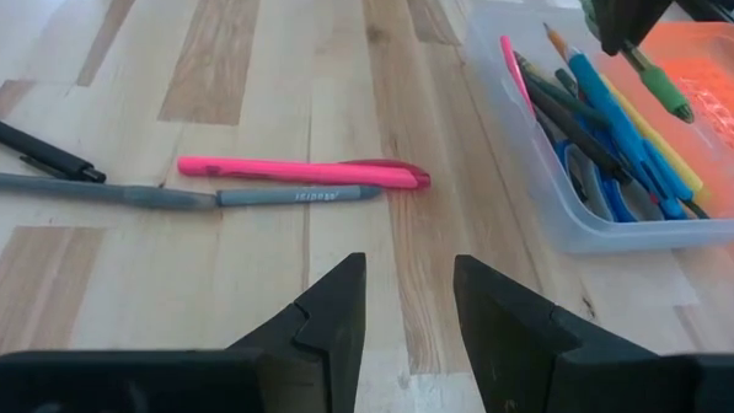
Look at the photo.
> In image pixels, stepping by dx = x of the grey pen at <283, 196> minus x of the black pen at <46, 156> moves you which way, right or left?
right
> With zero at the image's left edge, would a horizontal ruler reading at the black pen at <46, 156> exceed one at the pink pen at <387, 173>?
no
